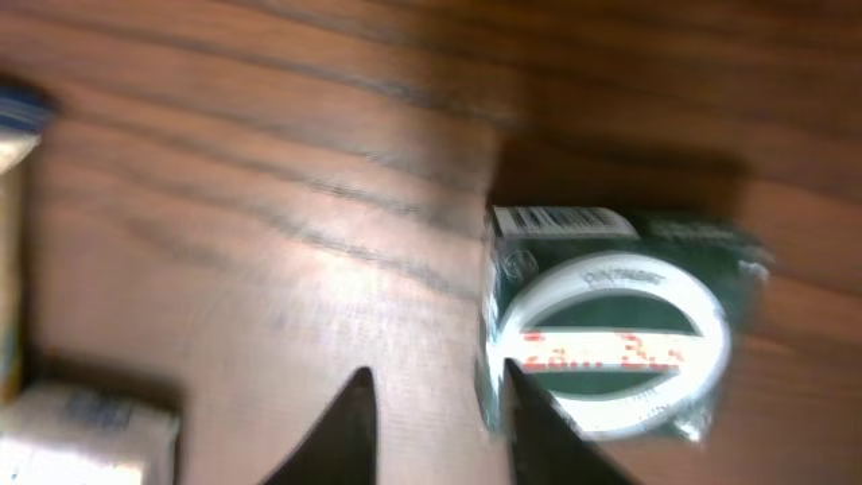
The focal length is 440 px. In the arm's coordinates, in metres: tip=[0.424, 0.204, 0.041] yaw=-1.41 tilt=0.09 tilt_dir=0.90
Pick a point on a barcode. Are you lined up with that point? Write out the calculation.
Barcode: pixel (525, 221)
Where the gripper would land: (435, 300)
Offset right in the picture ~ 0.023 m
Offset up in the picture ~ 0.031 m
Picture right, in the arm's axes = (cos(yaw), sin(yaw)) = (cos(-1.41), sin(-1.41)) = (0.160, -0.987)
Picture up, in the arm's axes = (-sin(yaw), cos(yaw)) = (0.987, 0.160)
Move = offset right * picture right + offset up * picture up = 0.023 * (0.160, -0.987) + 0.031 * (0.987, 0.160) = (0.034, -0.018) m
New position = tip + move = (0.424, 0.204) + (0.034, -0.018) = (0.458, 0.186) m
Distance to move = sqrt(0.034**2 + (-0.018)**2) = 0.038 m
Lined up (within 0.02 m)? 0.038 >= 0.02, so no
